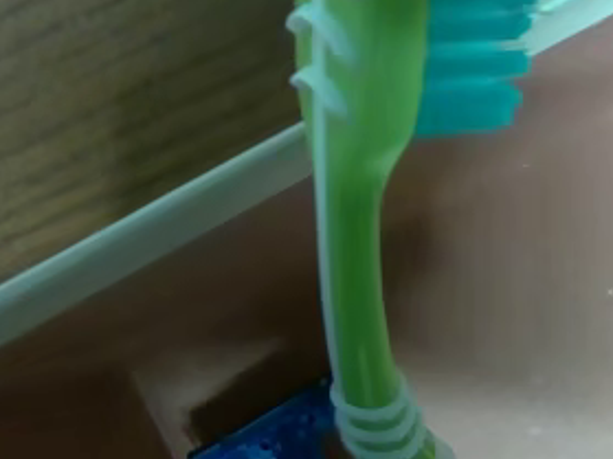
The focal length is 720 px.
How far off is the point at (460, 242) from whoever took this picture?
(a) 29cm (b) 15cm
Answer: b
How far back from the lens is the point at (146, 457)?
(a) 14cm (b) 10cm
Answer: a
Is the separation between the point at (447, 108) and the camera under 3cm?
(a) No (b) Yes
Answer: a
